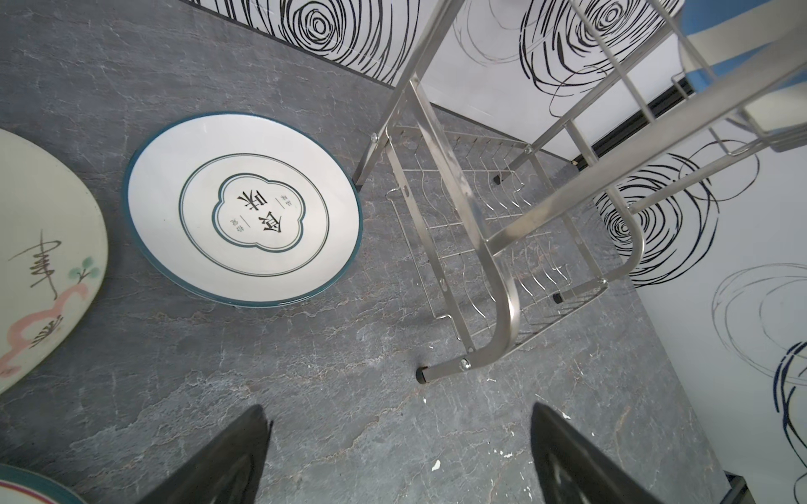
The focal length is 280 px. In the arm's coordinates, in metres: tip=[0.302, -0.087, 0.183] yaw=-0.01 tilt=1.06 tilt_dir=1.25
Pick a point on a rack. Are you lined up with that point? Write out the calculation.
Rack: at (508, 229)
Where the gripper would land if it went straight down: (295, 424)
Offset right in the image ≈ 0.086 m
Offset up in the image ≈ 0.101 m
Image right, in the arm's axes = (cos(yaw), sin(yaw)) = (cos(-0.01), sin(-0.01)) = (1.000, -0.010)
Image up, in the arm's axes = (-sin(yaw), cos(yaw)) = (0.010, 1.000)
Move = offset right * image right + offset up * image up = 0.086 * (1.000, -0.010) + 0.101 * (0.010, 1.000) = (0.087, 0.100) m
Target = tip + move = (0.302, -0.087) + (0.087, 0.100) = (0.389, 0.013) m
Distance to move = sqrt(0.087^2 + 0.100^2) = 0.133 m
Lined up (within 0.02 m)? 0.133 >= 0.02, so no
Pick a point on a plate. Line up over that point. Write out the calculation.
Plate: at (242, 205)
Where the gripper would land if it went straight down: (295, 424)
Offset right in the image ≈ -0.081 m
Offset up in the image ≈ 0.174 m
Image right, in the arm's axes = (cos(yaw), sin(yaw)) = (cos(-0.01), sin(-0.01)) = (1.000, -0.010)
Image up, in the arm's axes = (-sin(yaw), cos(yaw)) = (0.010, 1.000)
Move = offset right * image right + offset up * image up = -0.081 * (1.000, -0.010) + 0.174 * (0.010, 1.000) = (-0.079, 0.175) m
Target = tip + move = (0.302, -0.087) + (-0.079, 0.175) = (0.223, 0.088) m
Distance to move = sqrt((-0.079)^2 + 0.175^2) = 0.192 m
Already lined up (within 0.02 m)? 0.192 >= 0.02, so no
